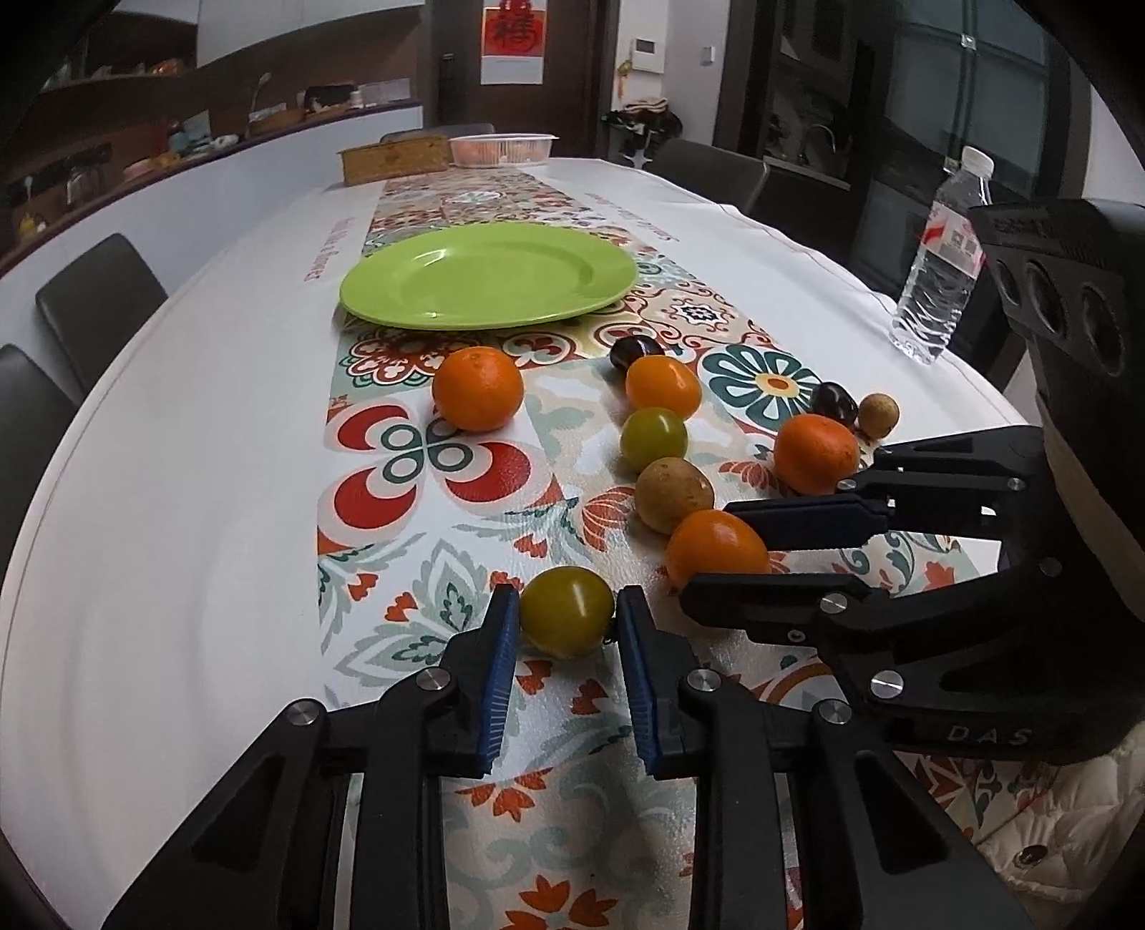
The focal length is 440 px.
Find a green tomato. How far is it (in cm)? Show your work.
Location: (566, 605)
Opposite edges: (566, 566), (566, 658)
Apparent size = 658 - 566 = 92 px
True size ~ 2.5 cm
Distance from the camera = focal length * true size / apparent size = 440 * 2.5 / 92 = 12.0 cm
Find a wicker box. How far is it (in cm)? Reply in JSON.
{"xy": [427, 153], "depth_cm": 75.0}
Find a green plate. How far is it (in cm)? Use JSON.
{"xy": [486, 275], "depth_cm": 30.2}
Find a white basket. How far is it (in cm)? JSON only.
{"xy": [507, 147], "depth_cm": 77.7}
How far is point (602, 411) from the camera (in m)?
0.205
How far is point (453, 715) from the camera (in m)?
0.072
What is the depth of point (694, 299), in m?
0.306
